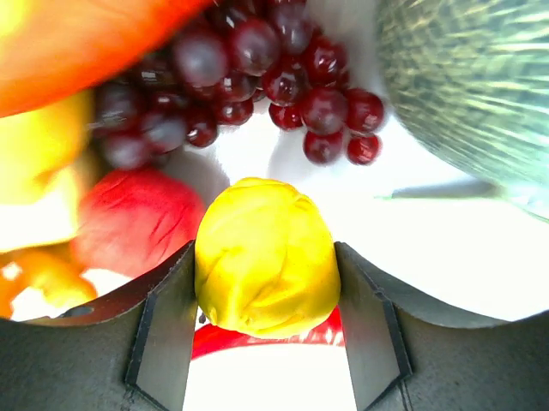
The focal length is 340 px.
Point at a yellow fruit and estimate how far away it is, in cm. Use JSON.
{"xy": [268, 282], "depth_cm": 11.6}
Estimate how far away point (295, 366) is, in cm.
26.5
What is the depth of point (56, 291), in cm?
19.1
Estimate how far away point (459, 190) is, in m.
0.205
